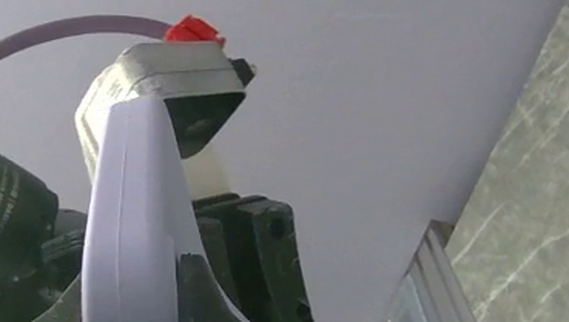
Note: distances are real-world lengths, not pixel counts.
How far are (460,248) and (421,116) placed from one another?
145 millimetres

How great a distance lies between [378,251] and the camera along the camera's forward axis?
2.705 feet

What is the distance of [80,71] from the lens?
701mm

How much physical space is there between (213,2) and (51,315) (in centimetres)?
61.1

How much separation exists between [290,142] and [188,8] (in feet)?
0.61

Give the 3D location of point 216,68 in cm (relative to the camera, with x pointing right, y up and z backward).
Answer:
(-2.4, 3.1, -22.9)

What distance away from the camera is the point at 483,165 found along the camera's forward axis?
30.51 inches

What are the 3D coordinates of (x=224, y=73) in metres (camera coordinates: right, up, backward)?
(-0.021, 0.030, -0.230)

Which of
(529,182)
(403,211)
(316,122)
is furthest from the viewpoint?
(403,211)

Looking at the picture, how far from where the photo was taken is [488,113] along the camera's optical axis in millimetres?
746

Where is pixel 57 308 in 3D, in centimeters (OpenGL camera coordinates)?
(-3.6, -2.4, -10.2)

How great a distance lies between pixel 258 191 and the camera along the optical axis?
0.78m

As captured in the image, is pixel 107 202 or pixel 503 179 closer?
pixel 107 202

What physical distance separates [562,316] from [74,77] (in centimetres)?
50.9

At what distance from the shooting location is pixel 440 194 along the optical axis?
79.1cm

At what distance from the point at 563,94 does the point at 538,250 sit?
137mm

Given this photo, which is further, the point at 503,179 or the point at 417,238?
the point at 417,238

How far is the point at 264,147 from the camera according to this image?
2.474 feet

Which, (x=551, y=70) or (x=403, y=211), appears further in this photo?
(x=403, y=211)

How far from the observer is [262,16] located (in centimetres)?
68.8

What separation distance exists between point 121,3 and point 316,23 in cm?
20.1

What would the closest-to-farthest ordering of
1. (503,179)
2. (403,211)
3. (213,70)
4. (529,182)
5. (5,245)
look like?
(213,70) → (5,245) → (529,182) → (503,179) → (403,211)

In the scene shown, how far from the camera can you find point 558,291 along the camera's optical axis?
1.828 feet
